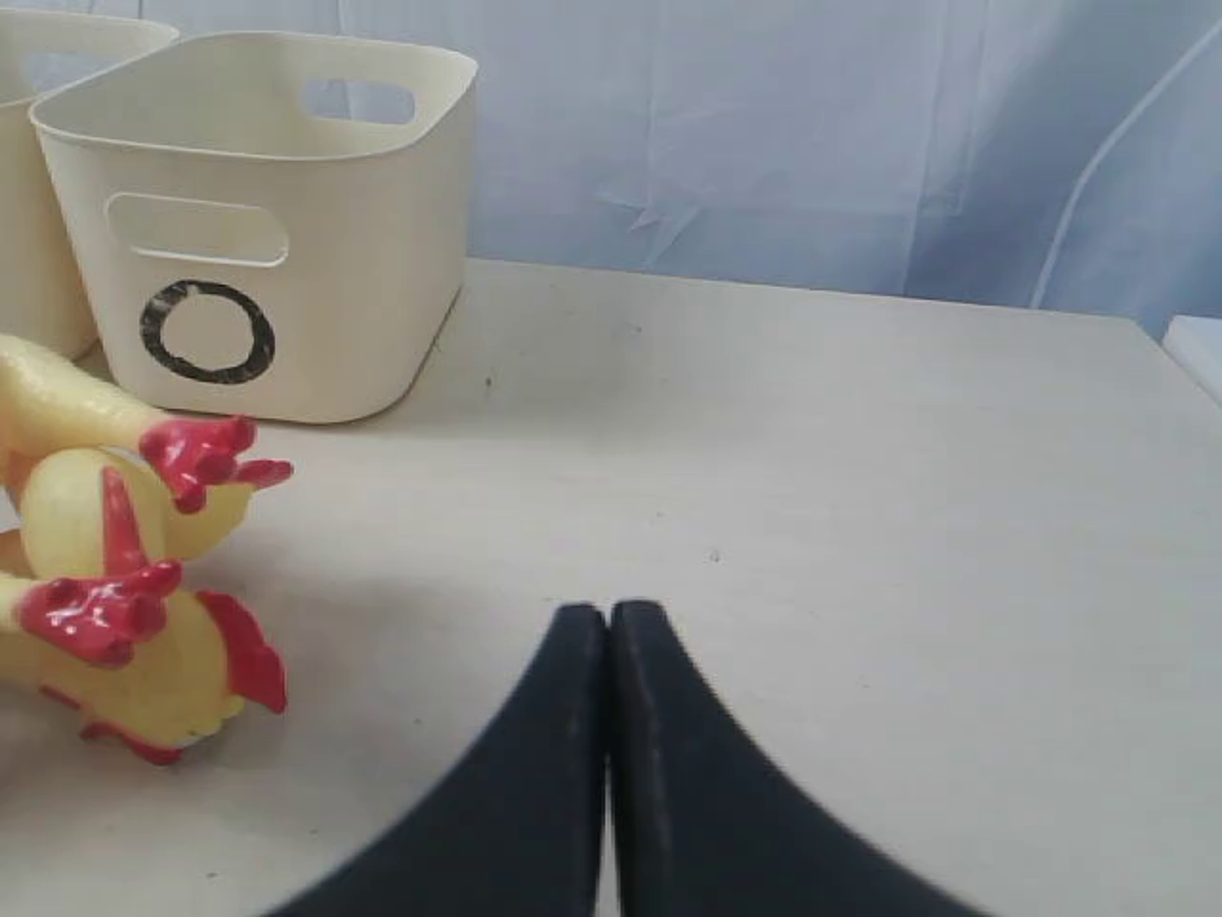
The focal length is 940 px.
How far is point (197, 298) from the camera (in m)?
0.44
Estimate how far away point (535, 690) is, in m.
0.09
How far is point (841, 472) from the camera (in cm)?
49.2
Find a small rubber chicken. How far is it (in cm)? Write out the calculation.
Position in the image: (155, 660)
Edge pixels: (146, 405), (146, 757)
Apparent size = 757 - 405 = 352 px
True size ~ 11.6 cm
Depth = focal length * true size / apparent size = 940 * 11.6 / 352 = 31.0 cm
